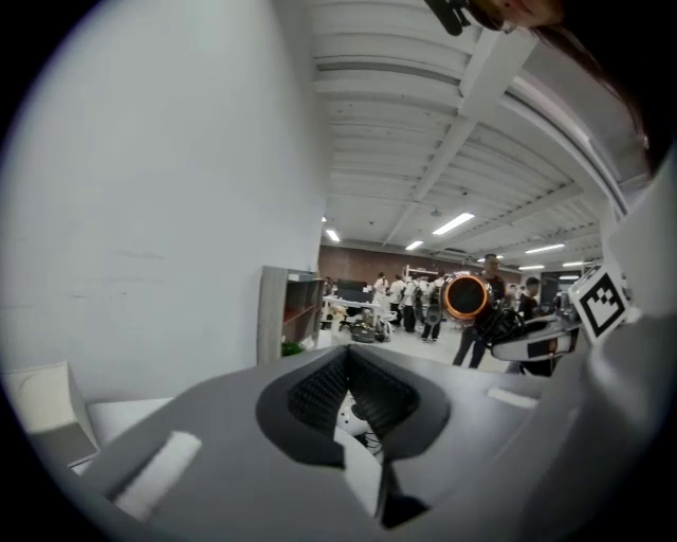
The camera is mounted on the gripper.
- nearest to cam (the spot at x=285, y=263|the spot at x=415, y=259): spot at x=285, y=263
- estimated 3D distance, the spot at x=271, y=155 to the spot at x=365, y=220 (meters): 3.52
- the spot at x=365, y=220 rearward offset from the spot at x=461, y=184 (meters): 2.10
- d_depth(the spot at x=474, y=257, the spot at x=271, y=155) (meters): 3.36
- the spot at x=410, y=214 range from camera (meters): 3.00
